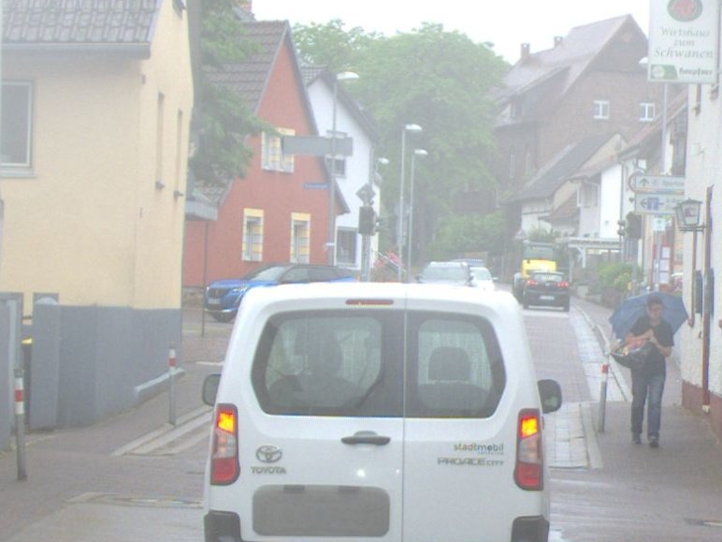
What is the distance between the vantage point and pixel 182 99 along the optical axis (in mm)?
41387

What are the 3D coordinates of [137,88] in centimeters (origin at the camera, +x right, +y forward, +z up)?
(-276, 3985, 225)

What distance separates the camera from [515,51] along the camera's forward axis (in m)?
21.1

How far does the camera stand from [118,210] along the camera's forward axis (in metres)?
39.9

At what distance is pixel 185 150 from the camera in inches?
1682

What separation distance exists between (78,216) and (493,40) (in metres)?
19.2

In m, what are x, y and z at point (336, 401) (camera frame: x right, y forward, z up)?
(-0.12, 15.81, -0.64)

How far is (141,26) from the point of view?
39.8 metres

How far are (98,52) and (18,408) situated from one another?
31.7 ft

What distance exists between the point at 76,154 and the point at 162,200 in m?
1.21

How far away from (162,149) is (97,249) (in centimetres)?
147

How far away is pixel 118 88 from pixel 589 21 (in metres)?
19.4

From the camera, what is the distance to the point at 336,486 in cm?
1573

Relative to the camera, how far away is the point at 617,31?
21.0 metres

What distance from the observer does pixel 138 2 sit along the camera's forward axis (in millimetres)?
40107

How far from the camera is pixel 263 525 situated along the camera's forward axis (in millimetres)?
15774

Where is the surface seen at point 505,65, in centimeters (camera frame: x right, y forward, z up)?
(95, 2110, 134)
